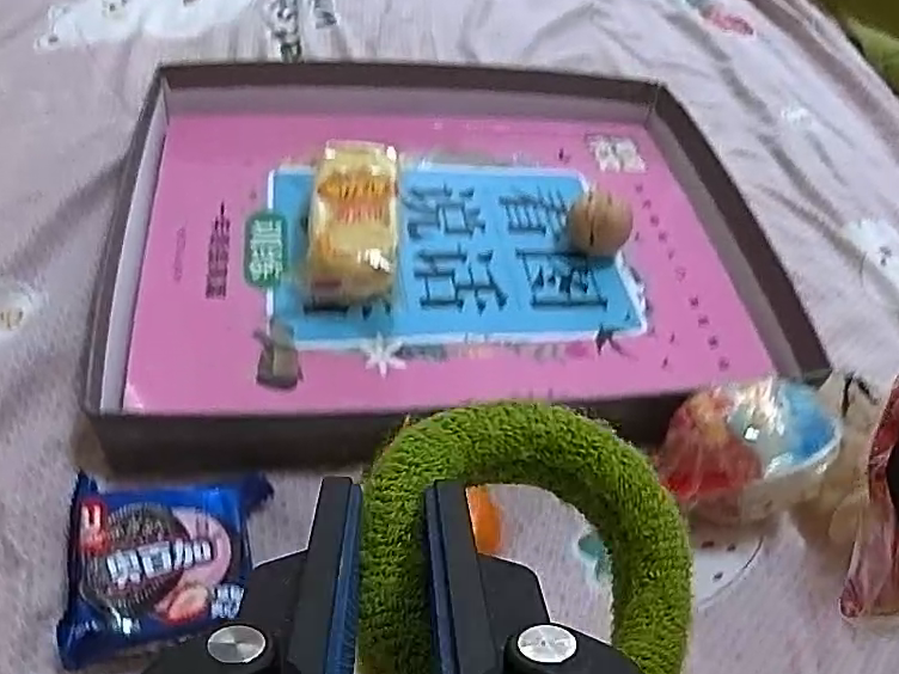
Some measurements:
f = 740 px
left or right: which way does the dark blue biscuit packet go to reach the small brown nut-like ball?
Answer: Right
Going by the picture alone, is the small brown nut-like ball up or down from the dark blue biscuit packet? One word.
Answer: Up
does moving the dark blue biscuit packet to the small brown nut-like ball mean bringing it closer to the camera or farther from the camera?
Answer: Farther
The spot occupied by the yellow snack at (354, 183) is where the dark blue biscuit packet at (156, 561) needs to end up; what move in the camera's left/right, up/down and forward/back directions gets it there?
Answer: Right 5.5 centimetres / up 13.4 centimetres / forward 11.5 centimetres
